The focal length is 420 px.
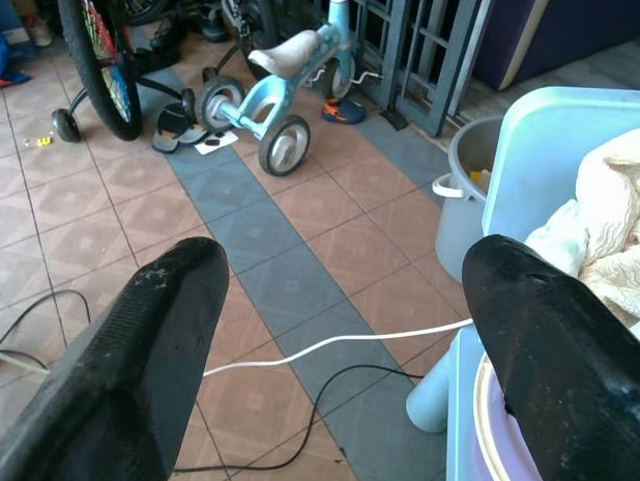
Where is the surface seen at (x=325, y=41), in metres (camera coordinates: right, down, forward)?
(0.017, -0.580, 1.220)

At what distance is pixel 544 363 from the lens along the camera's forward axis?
0.226 ft

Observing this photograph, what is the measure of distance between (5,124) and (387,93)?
121.4cm

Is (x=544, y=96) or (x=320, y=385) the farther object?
(x=320, y=385)

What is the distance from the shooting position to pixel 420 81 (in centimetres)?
126.6

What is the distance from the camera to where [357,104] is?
1.366 meters

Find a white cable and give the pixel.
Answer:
[332, 339]

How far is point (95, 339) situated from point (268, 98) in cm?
123.3

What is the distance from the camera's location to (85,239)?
3.465ft

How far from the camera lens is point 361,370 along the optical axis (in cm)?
88.3

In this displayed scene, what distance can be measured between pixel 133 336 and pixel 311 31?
50.58 inches

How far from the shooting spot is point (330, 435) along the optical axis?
0.810m

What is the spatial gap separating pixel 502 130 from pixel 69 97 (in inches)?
58.51

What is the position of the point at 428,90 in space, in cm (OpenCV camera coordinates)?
(33.8, -46.7, 130.3)

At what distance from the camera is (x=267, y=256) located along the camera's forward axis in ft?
3.432

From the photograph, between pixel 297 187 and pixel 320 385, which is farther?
pixel 297 187

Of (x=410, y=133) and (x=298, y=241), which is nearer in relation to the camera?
(x=298, y=241)

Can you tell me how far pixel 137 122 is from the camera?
1.270m
